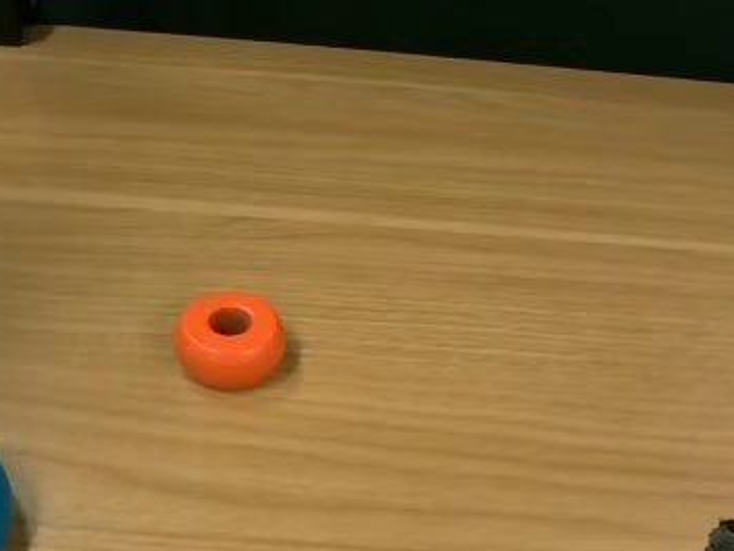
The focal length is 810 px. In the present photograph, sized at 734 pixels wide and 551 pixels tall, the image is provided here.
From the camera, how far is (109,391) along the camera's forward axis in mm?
303

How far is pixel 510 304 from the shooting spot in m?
0.378

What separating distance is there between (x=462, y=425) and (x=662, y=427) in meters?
0.081

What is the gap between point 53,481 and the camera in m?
0.268

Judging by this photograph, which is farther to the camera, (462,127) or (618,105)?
(618,105)

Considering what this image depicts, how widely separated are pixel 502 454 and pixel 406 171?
0.210 metres

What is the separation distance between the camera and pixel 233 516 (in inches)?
10.48

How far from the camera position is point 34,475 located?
0.269 metres

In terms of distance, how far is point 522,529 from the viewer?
27.8 cm

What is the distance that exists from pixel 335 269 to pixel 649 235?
6.93 inches

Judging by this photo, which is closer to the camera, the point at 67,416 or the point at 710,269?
the point at 67,416

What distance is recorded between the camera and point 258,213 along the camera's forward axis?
0.417m

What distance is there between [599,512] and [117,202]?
270 mm

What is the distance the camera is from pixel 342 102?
1.753 ft

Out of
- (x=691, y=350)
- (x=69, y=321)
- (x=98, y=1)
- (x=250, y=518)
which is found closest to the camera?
(x=250, y=518)

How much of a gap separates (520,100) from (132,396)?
0.370 metres

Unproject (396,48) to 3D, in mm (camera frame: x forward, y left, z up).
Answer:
(715, -25, 200)

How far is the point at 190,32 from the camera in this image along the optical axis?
2.341 feet

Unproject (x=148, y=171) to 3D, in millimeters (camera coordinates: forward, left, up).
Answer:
(437, 120, 57)

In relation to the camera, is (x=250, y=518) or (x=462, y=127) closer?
(x=250, y=518)

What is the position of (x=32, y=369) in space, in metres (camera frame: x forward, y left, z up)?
(0.308, 0.131, -0.037)

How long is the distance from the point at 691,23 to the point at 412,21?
23.3 cm

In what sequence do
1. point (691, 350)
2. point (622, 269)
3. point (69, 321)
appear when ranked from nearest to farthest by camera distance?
point (69, 321)
point (691, 350)
point (622, 269)
